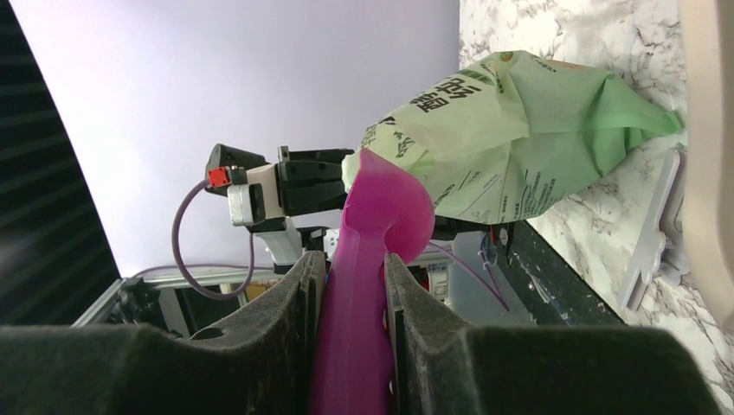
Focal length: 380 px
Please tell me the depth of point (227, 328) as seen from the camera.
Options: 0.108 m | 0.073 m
0.073 m
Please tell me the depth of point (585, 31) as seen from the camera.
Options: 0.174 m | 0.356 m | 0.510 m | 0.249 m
0.356 m
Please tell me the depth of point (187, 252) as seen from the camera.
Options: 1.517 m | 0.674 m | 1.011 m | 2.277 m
1.011 m
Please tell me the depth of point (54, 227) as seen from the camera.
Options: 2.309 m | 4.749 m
2.309 m
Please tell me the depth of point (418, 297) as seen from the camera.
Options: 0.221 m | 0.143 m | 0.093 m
0.093 m
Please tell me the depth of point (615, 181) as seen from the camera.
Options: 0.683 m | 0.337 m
0.337 m
